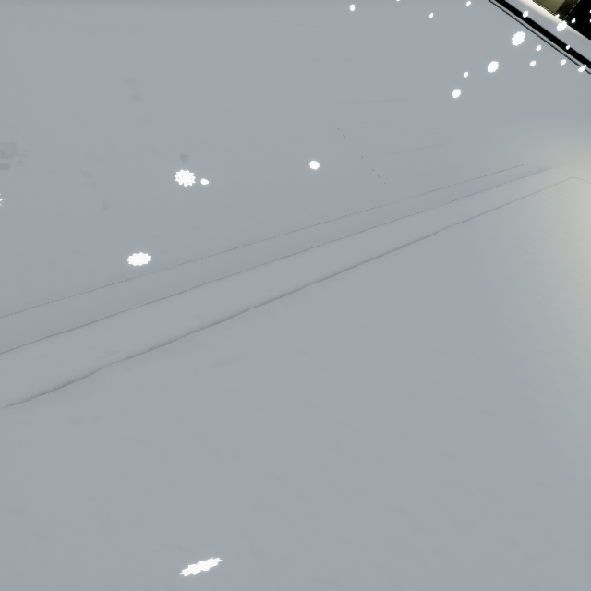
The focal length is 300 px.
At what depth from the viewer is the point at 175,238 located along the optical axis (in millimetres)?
2975

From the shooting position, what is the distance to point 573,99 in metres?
10.2

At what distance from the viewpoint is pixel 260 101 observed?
463 centimetres

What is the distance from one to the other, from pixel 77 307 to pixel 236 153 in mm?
2662

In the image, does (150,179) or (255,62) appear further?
(255,62)

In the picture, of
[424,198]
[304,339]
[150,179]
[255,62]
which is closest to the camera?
[304,339]

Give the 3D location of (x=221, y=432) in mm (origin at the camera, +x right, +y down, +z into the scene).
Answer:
(-505, 932, 2008)

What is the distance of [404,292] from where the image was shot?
3.13 metres

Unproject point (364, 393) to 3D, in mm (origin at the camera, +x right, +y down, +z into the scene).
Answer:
(570, 815, 2449)

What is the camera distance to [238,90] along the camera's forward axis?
4.59 metres

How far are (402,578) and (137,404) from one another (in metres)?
2.05

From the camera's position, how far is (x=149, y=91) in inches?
156

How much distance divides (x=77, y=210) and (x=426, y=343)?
3588 mm

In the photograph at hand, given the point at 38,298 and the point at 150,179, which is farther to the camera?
the point at 150,179

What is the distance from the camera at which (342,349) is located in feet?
8.46

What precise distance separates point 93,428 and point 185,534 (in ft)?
2.75

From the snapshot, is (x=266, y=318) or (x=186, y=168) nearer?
(x=266, y=318)

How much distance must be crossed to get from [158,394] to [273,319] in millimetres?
1024

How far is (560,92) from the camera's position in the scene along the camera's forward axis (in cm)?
1007

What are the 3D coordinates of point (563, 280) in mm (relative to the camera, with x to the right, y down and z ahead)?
(3706, -210, 4082)

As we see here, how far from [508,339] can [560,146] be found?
7.49 m

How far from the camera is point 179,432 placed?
194cm

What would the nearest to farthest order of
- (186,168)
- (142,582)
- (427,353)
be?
1. (142,582)
2. (427,353)
3. (186,168)
